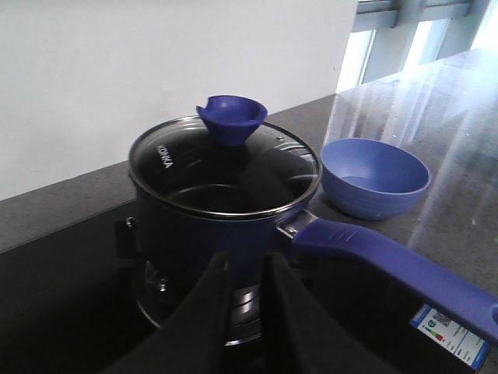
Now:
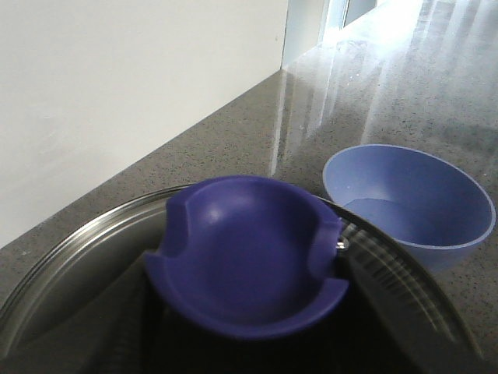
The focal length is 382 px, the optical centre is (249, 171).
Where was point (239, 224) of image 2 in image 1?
[232, 110]
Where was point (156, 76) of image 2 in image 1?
[234, 79]
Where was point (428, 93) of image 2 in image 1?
[455, 127]
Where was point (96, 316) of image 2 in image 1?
on the gripper
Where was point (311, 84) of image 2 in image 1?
[356, 106]
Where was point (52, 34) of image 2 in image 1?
[178, 44]
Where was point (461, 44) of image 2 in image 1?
out of view
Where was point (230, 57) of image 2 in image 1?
[291, 76]
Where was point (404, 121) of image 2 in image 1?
[421, 141]
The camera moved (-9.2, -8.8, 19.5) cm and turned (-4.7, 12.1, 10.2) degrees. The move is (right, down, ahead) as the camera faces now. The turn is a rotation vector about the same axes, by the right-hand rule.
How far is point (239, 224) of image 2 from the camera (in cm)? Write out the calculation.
In image 1: (232, 110)
Lens distortion: small
Corrected for the turn = (232, 110) rotated by (4.7, -12.1, -10.2) degrees = (134, 86)
Shift in y = 86 - 224 = -138 px
Pixels from centre = 86 - 171 = -85 px
Depth = (focal length × move down - pixels from centre × move ahead) / shift = (382 × (-8.8) - (-85) × 19.5) / (-138) = (-3361.6 - (-1657.5)) / (-138) = -1704.1 / (-138) = 12.3 cm
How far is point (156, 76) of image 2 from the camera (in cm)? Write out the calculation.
In image 1: (234, 79)
Lens distortion: small
Corrected for the turn = (234, 79) rotated by (4.7, -12.1, -10.2) degrees = (130, 53)
Shift in x = 130 - 156 = -26 px
Pixels from centre = 130 - 249 = -119 px
Depth = (focal length × move right - pixels from centre × move ahead) / shift = (382 × (-9.2) - (-119) × 19.5) / (-26) = (-3514.4 - (-2320.5)) / (-26) = -1193.9 / (-26) = 45.9 cm
